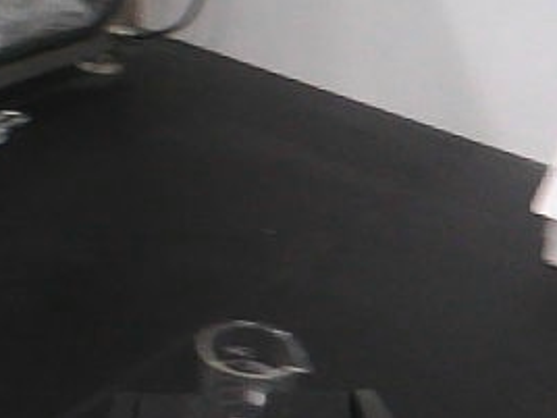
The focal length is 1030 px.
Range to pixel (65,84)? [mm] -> 1124 millimetres
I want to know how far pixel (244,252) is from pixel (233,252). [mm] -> 9 millimetres
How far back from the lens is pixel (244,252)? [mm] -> 847 millimetres
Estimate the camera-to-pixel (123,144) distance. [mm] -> 1012 millimetres
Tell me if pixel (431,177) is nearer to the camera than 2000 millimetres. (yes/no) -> yes
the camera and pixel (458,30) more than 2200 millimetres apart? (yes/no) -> no
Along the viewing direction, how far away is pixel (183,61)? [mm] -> 1241 millimetres
